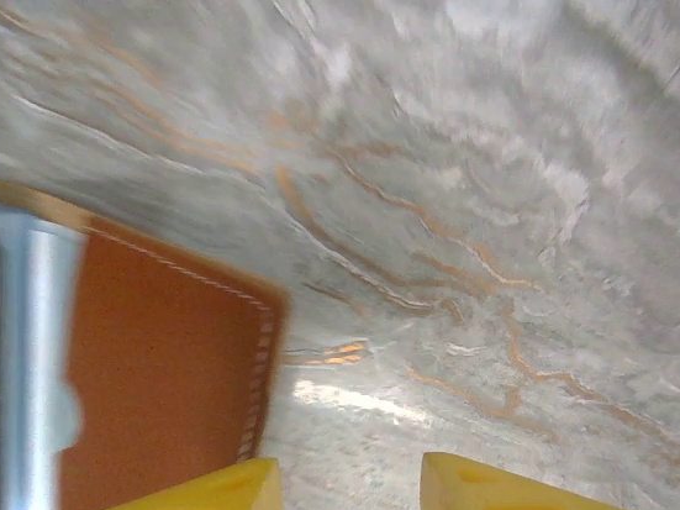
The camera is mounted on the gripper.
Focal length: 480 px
[INFO] the holder at <161, 372> left-right offset: 5 centimeters to the left
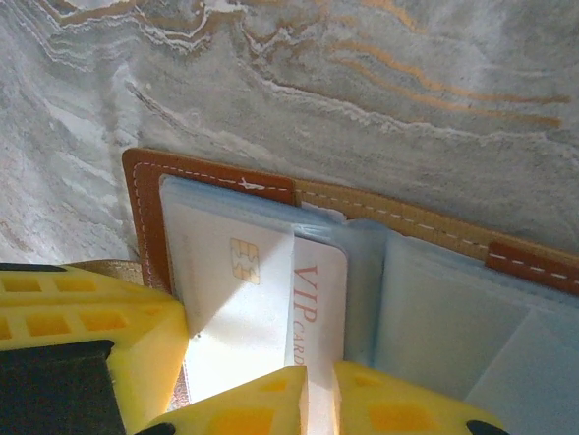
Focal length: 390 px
[INFO] the pale blue sleeve at <366, 285> left-right offset: 1 centimeter to the right
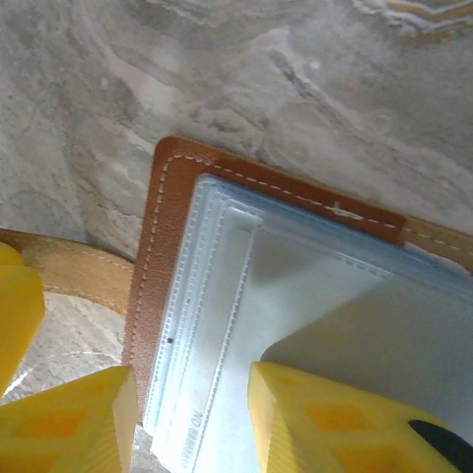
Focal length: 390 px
[INFO] the pale grey card at <396, 335> left-right offset: 4 centimeters to the right
